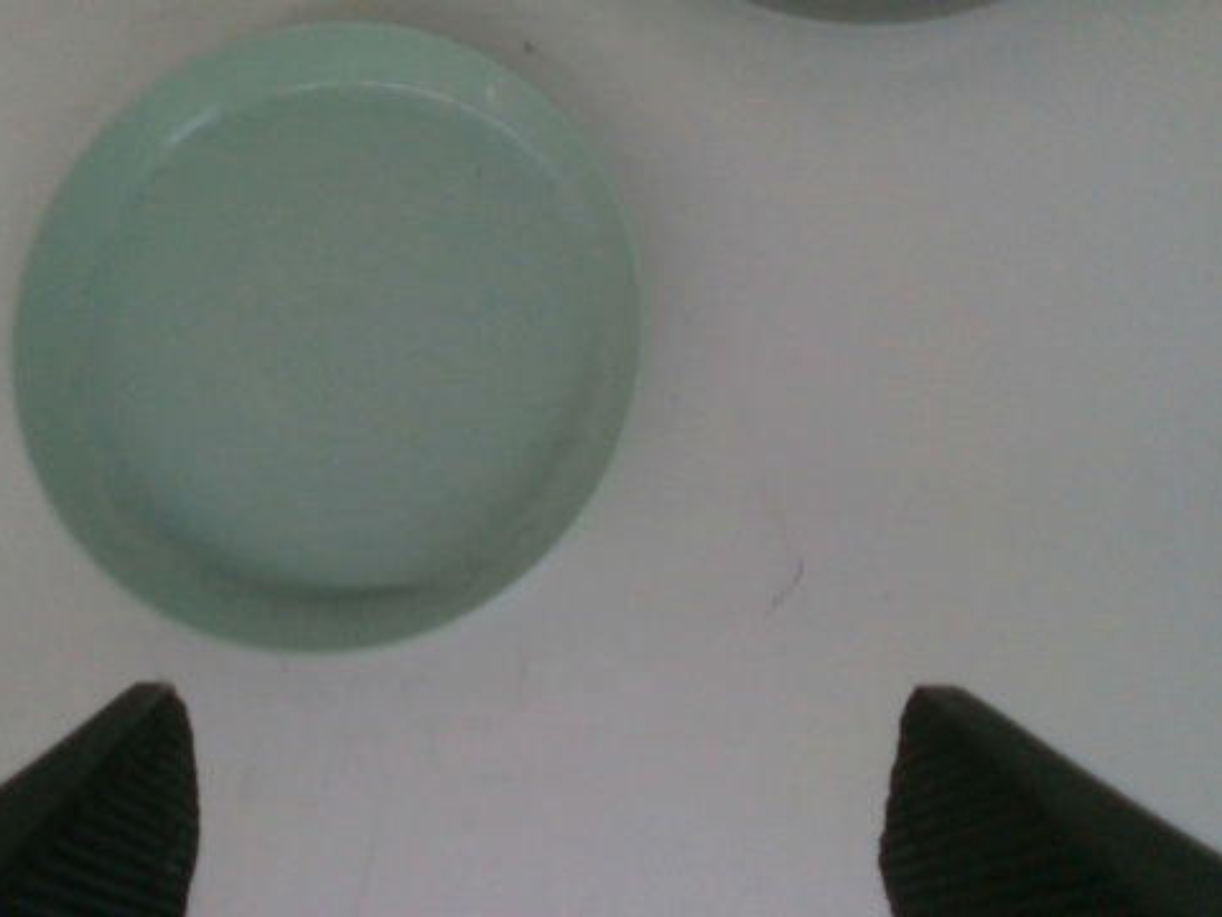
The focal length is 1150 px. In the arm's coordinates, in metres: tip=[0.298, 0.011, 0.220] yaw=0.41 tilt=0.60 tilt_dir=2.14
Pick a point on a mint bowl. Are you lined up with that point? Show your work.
Mint bowl: pixel (327, 332)
Going straight down, the gripper lands at: (584, 756)
Offset right in the image ≈ -0.076 m
Offset up in the image ≈ 0.124 m
Image right, in the arm's axes = (cos(yaw), sin(yaw)) = (cos(0.41), sin(0.41)) = (0.917, 0.399)
Image up, in the arm's axes = (-sin(yaw), cos(yaw)) = (-0.399, 0.917)
Move = offset right * image right + offset up * image up = -0.076 * (0.917, 0.399) + 0.124 * (-0.399, 0.917) = (-0.119, 0.083) m
Target = tip + move = (0.298, 0.011) + (-0.119, 0.083) = (0.179, 0.094) m
Distance to move = sqrt((-0.119)^2 + 0.083^2) = 0.145 m
Lined up (within 0.02 m)? 0.145 >= 0.02, so no
